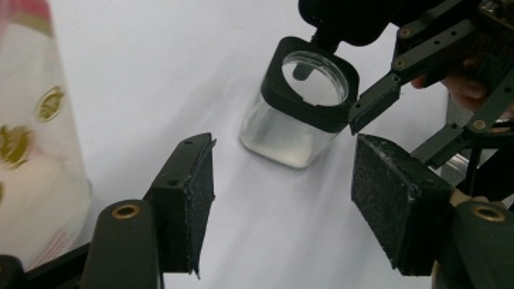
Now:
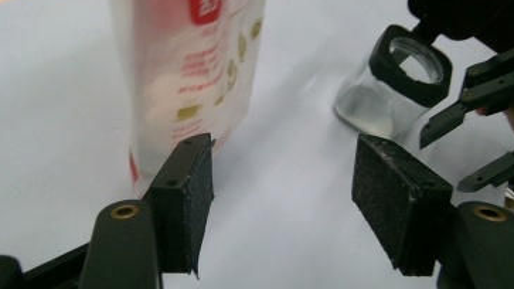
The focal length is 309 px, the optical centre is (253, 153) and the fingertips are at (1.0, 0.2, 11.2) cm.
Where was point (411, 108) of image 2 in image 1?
[318, 135]
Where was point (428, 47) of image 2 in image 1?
[329, 58]
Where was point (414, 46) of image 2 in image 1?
[315, 58]
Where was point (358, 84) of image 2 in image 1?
[257, 113]
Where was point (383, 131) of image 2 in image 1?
[298, 158]
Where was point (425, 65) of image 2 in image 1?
[331, 78]
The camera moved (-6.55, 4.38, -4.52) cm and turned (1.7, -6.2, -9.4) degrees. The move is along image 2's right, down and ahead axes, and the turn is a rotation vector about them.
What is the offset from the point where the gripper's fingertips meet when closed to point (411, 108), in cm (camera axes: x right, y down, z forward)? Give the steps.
In image 1: (318, 135)
Lens distortion: small
Without the rotation = (318, 135) rotated by (-1.7, 6.2, 9.4) degrees = (355, 158)
Disparity in x = 355 - 411 = -56 px
Pixels from centre = 355 - 253 = 102 px
Depth = (focal length * move right - pixels from centre * move ahead) / disparity = (309 * (-6.55) - 102 * (-4.52)) / (-56) = (-2023.95 - (-461.04)) / (-56) = -1562.91 / (-56) = 27.9 cm
Right of the camera = (x - centre x) * depth / focal length = (411 - 253) * 27.9 / 309 = 14.3 cm
Down from the camera = (y - centre y) * depth / focal length = (108 - 153) * 27.9 / 309 = -4.1 cm
From the fingertips = (right, down, depth) - fingertips = (14.3, -4.1, 27.9) - (1.0, 0.2, 11.2) = (13.3, -4.3, 16.7) cm
If I closed now, would that point be between the fingertips? no
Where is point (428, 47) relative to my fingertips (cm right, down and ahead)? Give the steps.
In image 1: (329, 58)
Lens distortion: small
Without the rotation = (329, 58) rotated by (-1.7, 6.2, 9.4) degrees = (379, 81)
Disparity in x = 379 - 428 = -49 px
Pixels from centre = 379 - 253 = 126 px
Depth = (focal length * move right - pixels from centre * move ahead) / disparity = (309 * (-6.55) - 126 * (-4.52)) / (-49) = (-2023.95 - (-569.52)) / (-49) = -1454.43 / (-49) = 29.7 cm
Right of the camera = (x - centre x) * depth / focal length = (428 - 253) * 29.7 / 309 = 16.8 cm
Down from the camera = (y - centre y) * depth / focal length = (47 - 153) * 29.7 / 309 = -10.2 cm
From the fingertips = (right, down, depth) - fingertips = (16.8, -10.2, 29.7) - (1.0, 0.2, 11.2) = (15.8, -10.4, 18.5) cm
If I closed now, would that point be between the fingertips? no
